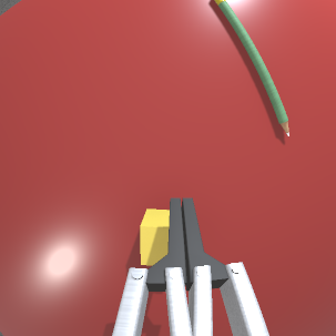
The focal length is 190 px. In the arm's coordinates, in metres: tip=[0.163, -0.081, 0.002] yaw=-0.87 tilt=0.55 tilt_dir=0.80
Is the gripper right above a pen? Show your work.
Pen: at (254, 60)
Spot straight below the gripper: (179, 189)
Offset right in the picture ≈ 0.062 m
Offset up in the picture ≈ 0.102 m
Picture right, in the arm's axes = (cos(yaw), sin(yaw)) = (cos(-0.87), sin(-0.87)) = (0.645, -0.764)
Picture up, in the arm's axes = (-sin(yaw), cos(yaw)) = (0.764, 0.645)
Move = offset right × picture right + offset up × picture up = 0.062 × (0.645, -0.764) + 0.102 × (0.764, 0.645) = (0.118, 0.018) m
Goal = tip + move = (0.163, -0.081) + (0.118, 0.018) = (0.281, -0.063) m
Distance to move = √(0.118² + 0.018²) = 0.119 m
Lined up (within 0.02 m)? 0.119 ≥ 0.02, so no
